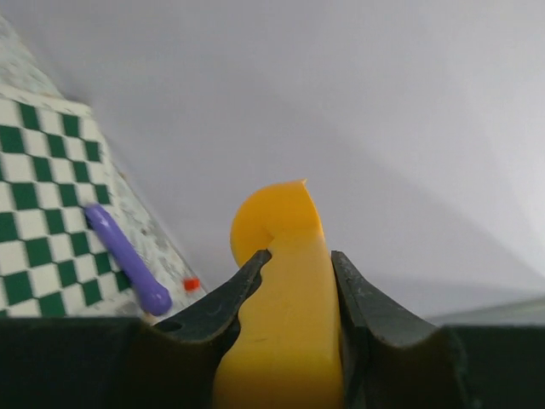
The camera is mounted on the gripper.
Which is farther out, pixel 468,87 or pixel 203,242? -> pixel 203,242
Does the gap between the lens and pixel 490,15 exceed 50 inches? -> nope
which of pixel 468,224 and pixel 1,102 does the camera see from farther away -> pixel 468,224
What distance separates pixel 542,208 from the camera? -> 30 inches
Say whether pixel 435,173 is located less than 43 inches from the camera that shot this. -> yep
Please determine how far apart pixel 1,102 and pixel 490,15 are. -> 27 inches
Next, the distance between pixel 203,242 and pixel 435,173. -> 21 inches
